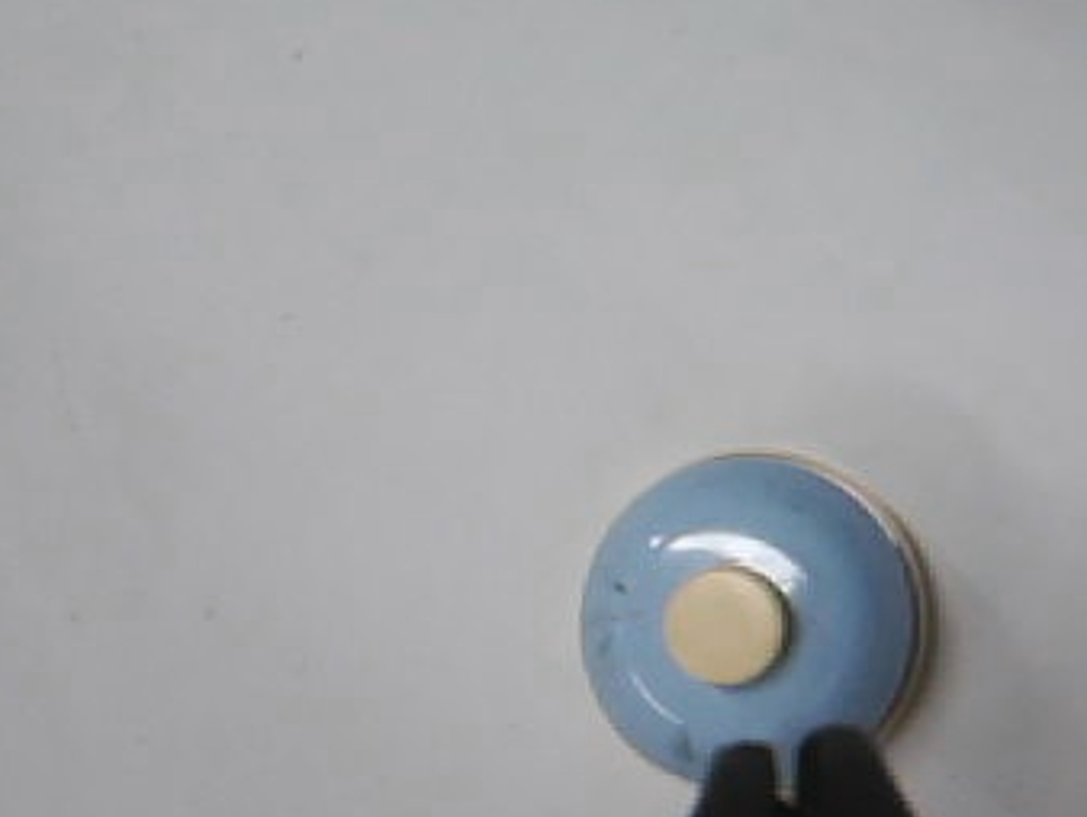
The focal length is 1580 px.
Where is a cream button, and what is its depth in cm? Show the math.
Location: (721, 619)
Endpoints: (674, 655), (780, 601)
Apparent size = sqrt((780 - 674)^2 + (655 - 601)^2) = 119 px
Actual size: about 1.9 cm
Distance from the camera = focal length * actual size / apparent size = 1580 * 1.9 / 119 = 25.2 cm
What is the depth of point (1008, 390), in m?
0.298
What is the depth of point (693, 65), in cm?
31.0
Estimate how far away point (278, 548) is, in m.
0.307
